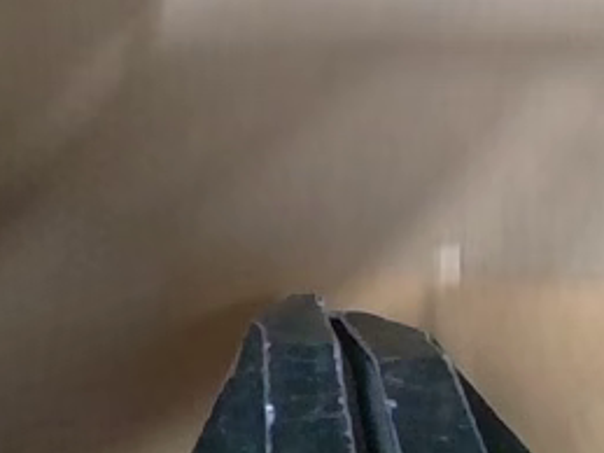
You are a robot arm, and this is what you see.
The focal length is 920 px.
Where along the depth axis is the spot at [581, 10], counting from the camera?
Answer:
roughly 5.5 inches
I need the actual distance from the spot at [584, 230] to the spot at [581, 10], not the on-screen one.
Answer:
roughly 1.7 inches
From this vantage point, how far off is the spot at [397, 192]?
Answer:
roughly 4.7 inches
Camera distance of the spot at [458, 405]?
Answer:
roughly 2.8 inches
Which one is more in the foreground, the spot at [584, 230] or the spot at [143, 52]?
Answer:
the spot at [584, 230]
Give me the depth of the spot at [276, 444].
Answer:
roughly 2.7 inches
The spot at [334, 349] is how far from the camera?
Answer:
roughly 3.0 inches
